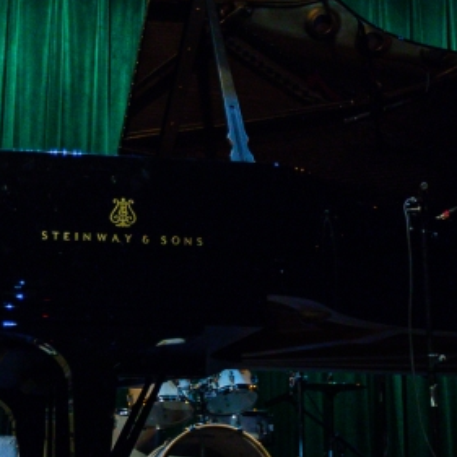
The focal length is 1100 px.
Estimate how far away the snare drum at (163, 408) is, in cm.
571.5
